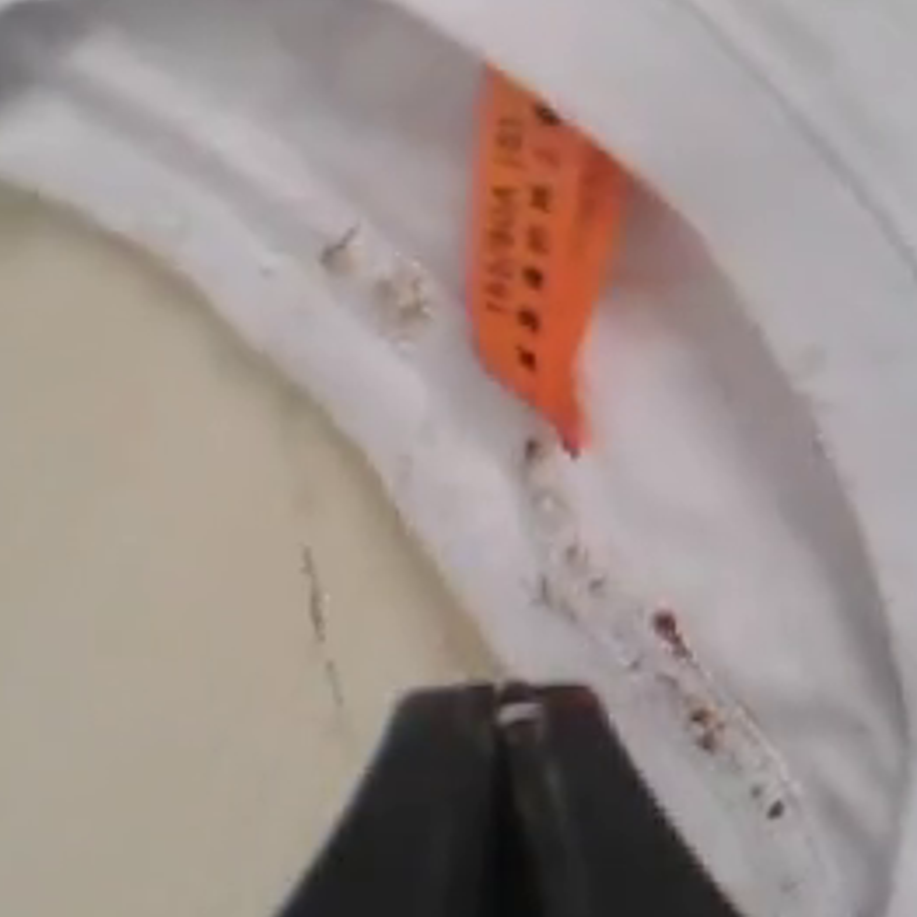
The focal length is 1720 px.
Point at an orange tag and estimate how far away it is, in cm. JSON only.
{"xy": [547, 239], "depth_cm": 19.9}
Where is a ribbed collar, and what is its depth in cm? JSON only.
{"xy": [838, 295], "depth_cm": 18.7}
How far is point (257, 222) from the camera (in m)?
0.235
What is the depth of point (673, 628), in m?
0.206
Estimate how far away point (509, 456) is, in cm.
21.7
